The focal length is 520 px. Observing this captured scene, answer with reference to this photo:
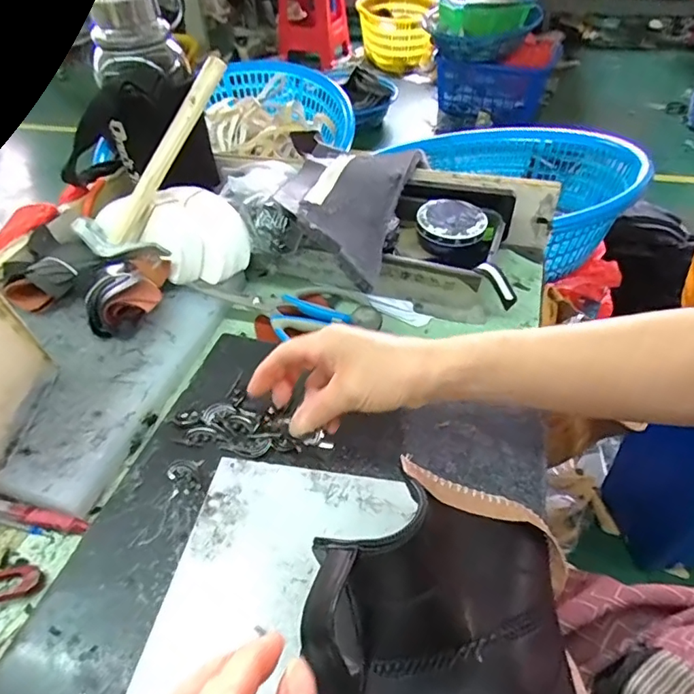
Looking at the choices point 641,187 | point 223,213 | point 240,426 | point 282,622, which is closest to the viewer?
point 282,622

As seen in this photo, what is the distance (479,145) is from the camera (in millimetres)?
1101

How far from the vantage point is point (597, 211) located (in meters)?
0.696

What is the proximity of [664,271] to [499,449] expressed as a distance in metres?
0.979

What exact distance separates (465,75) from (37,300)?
2582 millimetres

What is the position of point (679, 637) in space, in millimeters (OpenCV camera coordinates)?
(221, 193, 344)

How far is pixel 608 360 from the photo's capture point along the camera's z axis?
0.326 meters

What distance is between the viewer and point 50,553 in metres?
0.384

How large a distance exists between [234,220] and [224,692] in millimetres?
486

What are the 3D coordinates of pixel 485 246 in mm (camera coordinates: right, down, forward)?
(152, -110, 566)

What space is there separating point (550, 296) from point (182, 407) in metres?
0.404

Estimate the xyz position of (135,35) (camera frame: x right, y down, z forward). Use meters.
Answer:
(-0.223, -0.328, 0.545)

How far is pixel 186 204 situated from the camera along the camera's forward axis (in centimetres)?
56.8

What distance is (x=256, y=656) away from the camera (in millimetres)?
187

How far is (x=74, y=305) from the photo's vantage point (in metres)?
0.534

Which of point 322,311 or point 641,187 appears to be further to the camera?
point 641,187

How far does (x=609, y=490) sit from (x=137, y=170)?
1.117 metres

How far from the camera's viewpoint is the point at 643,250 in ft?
3.736

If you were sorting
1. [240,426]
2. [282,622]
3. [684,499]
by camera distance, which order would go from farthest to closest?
[684,499] → [240,426] → [282,622]

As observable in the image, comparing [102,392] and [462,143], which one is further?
[462,143]

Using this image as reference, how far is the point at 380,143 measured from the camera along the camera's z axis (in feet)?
8.707

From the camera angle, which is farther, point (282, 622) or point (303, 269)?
point (303, 269)

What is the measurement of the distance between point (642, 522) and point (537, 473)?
94.1 centimetres
